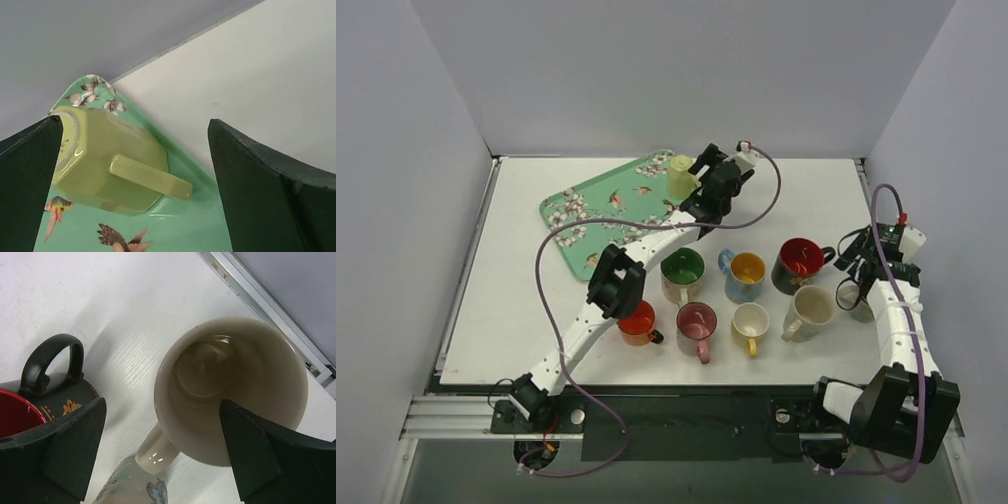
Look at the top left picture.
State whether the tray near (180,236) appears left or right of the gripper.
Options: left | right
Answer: right
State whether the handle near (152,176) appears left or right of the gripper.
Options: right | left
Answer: right
